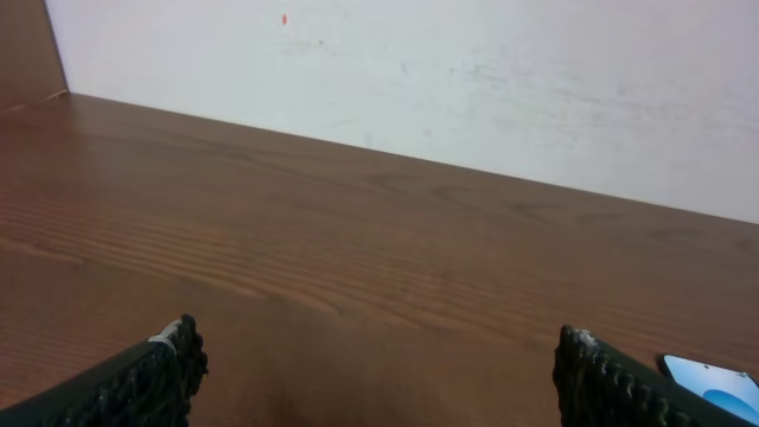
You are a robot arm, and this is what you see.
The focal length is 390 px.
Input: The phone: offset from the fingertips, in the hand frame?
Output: You'd move 277 mm to the right, 188 mm down and 145 mm forward.
